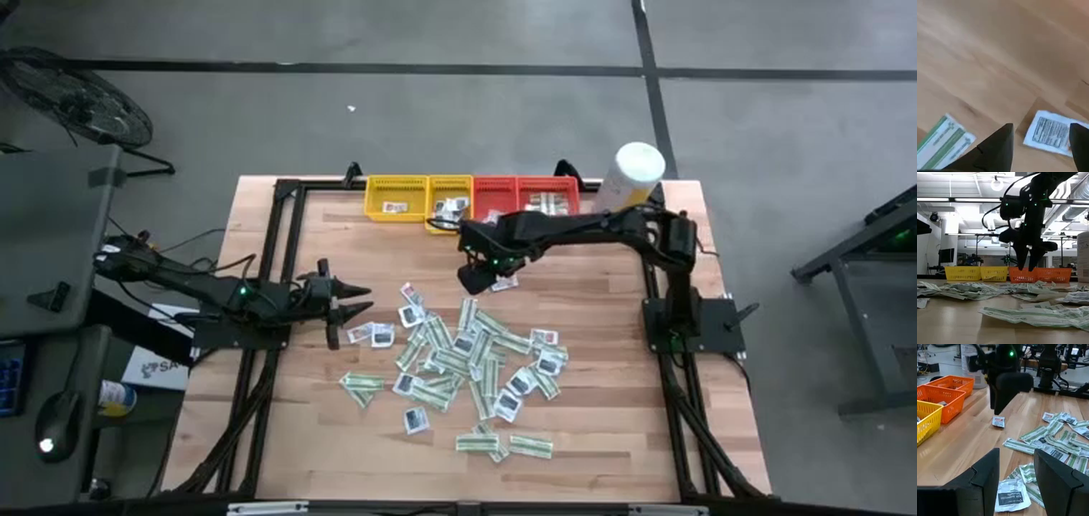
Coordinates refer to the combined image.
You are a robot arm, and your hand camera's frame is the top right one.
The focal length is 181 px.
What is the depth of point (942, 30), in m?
0.147
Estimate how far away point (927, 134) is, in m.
0.161
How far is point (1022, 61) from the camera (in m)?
0.147
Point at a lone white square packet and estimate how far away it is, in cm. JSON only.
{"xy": [1052, 133], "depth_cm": 15.1}
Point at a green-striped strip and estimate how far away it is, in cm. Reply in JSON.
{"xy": [937, 144], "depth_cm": 16.1}
